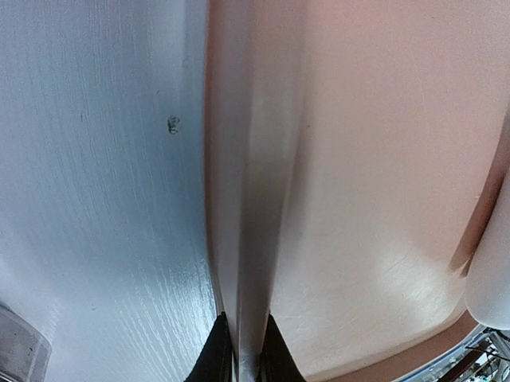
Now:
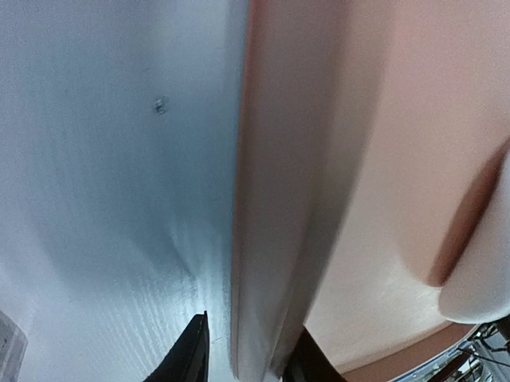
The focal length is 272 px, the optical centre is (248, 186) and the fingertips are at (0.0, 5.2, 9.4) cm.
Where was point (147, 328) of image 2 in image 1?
[167, 332]
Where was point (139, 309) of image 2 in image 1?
[159, 315]
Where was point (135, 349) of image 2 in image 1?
[157, 352]
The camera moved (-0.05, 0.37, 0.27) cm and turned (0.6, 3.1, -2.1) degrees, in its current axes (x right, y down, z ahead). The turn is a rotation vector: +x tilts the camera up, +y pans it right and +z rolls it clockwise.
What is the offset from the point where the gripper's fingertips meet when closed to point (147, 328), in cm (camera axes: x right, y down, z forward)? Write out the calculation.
In image 1: (167, 332)
Lens distortion: too large to triangulate
Depth by eye ≈ 10.6 cm
Right of the camera ≈ -4.6 cm
Down from the camera ≈ 6.5 cm
From the fingertips = (right, down, depth) - fingertips = (-4.6, 6.5, 10.6) - (0.0, 5.2, 9.4) = (-4.6, 1.3, 1.2) cm
Would the fingertips close on that exact spot? maybe
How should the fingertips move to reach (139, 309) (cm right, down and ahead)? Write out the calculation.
In image 1: (159, 315)
Lens distortion: too large to triangulate
Depth by eye ≈ 9.8 cm
Right of the camera ≈ -4.5 cm
Down from the camera ≈ 5.1 cm
From the fingertips = (right, down, depth) - fingertips = (-4.5, 5.1, 9.8) - (0.0, 5.2, 9.4) = (-4.5, -0.1, 0.4) cm
Would the fingertips close on that exact spot? maybe
